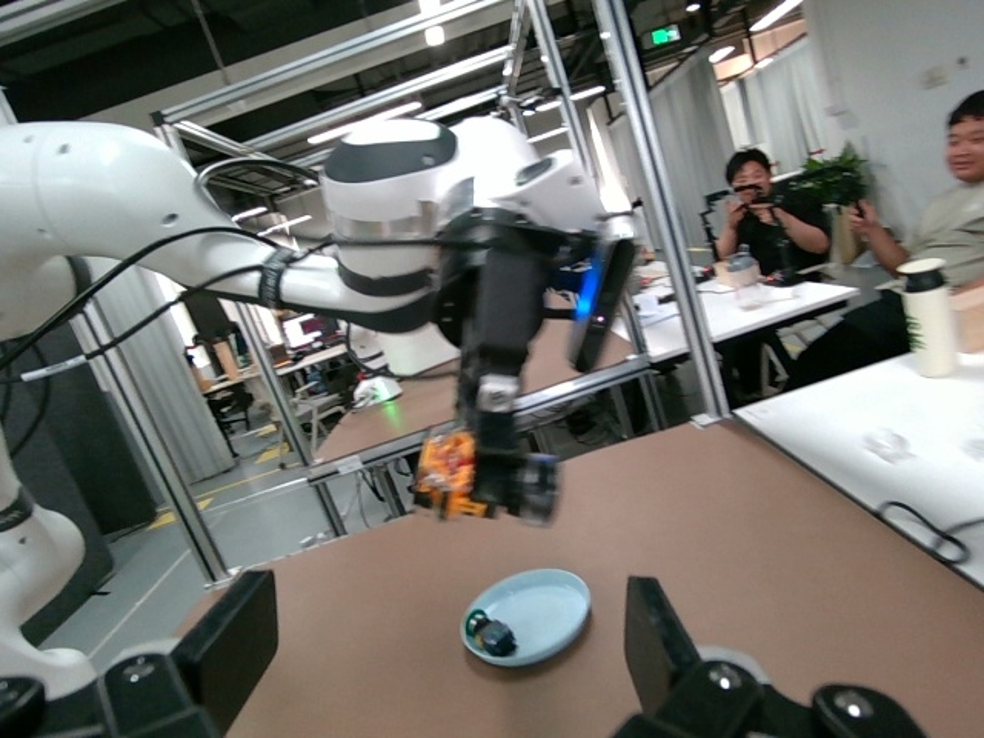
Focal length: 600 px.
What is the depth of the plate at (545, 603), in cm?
82.3
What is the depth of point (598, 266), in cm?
42.0
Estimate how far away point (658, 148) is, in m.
1.187
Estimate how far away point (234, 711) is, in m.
0.124
